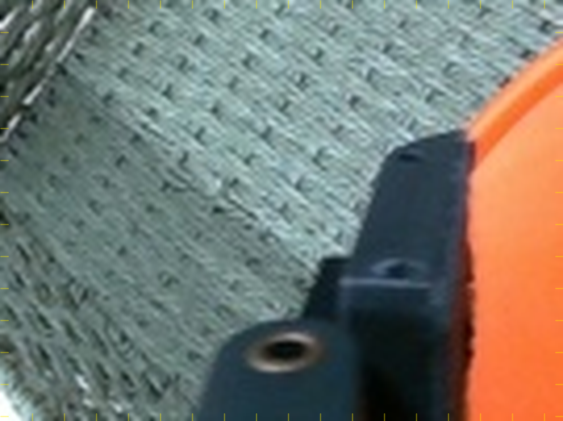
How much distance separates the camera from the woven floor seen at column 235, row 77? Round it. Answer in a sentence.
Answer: Seen from the camera, the woven floor seen at column 235, row 77 lies at a depth of 0.33 m.
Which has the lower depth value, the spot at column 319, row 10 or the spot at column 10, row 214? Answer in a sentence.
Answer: Between the spot at column 319, row 10 and the spot at column 10, row 214, the one closer to the camera is the spot at column 319, row 10.
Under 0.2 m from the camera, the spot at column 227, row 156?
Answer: nope
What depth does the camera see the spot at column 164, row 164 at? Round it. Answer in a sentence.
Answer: The scene depth at the spot at column 164, row 164 is 0.34 m.
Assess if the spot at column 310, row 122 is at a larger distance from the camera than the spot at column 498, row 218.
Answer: yep
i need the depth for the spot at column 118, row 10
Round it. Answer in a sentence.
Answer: From the lens, the spot at column 118, row 10 is about 0.39 m away.
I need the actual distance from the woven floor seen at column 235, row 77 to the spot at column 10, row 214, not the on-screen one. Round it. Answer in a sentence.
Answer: The segment joining the woven floor seen at column 235, row 77 and the spot at column 10, row 214 has a length of 0.11 m.
